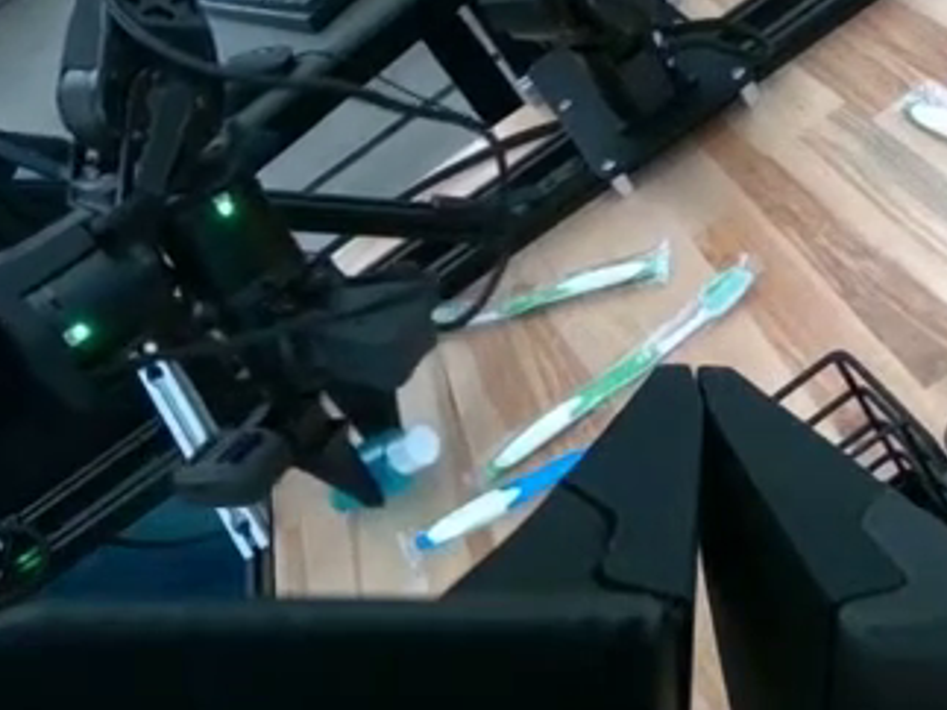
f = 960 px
left/right shift for the toothbrush at (731, 283) - right 5.9cm
fingertips to the toothbrush at (731, 283) along approach axis - 39.6cm
